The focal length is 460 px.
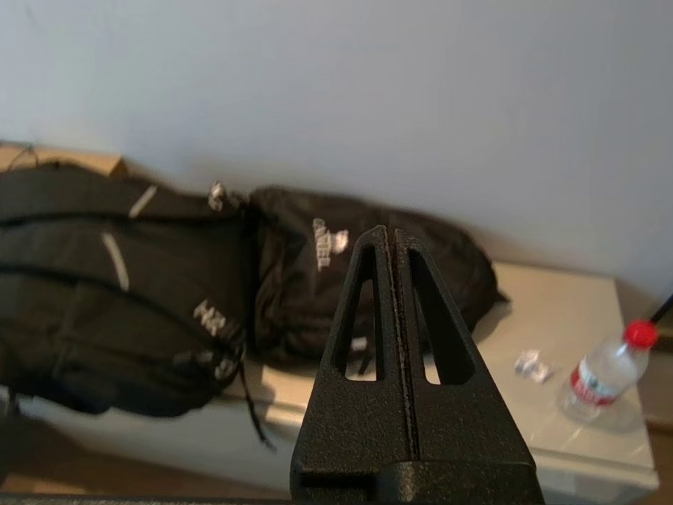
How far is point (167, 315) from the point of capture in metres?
0.556

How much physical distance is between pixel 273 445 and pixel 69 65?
0.670m

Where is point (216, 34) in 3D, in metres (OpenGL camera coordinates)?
(-0.160, 0.291, -0.615)

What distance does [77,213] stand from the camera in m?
0.593

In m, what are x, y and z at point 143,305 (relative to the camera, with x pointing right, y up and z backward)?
(-0.232, -0.064, -0.553)

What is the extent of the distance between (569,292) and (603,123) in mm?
307

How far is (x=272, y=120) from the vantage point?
700 millimetres

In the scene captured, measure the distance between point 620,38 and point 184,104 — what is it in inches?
23.49

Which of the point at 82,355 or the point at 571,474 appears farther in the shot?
the point at 571,474

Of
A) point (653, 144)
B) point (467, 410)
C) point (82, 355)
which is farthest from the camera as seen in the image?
point (653, 144)

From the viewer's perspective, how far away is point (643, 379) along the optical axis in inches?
39.77

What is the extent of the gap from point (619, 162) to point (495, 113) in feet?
0.635

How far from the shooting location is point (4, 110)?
0.806 meters

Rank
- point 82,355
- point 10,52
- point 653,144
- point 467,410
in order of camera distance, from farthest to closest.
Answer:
point 10,52 → point 653,144 → point 82,355 → point 467,410

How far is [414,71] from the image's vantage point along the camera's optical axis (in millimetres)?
594

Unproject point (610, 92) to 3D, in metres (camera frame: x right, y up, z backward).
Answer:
(0.345, 0.202, -0.561)

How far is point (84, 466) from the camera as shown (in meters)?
1.142

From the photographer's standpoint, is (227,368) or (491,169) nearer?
(227,368)

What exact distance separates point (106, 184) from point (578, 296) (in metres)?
0.767

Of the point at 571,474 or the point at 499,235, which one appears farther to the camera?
the point at 499,235

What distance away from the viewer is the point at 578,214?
71.1 cm

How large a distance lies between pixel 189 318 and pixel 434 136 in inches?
16.54

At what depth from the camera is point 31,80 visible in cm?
74.2
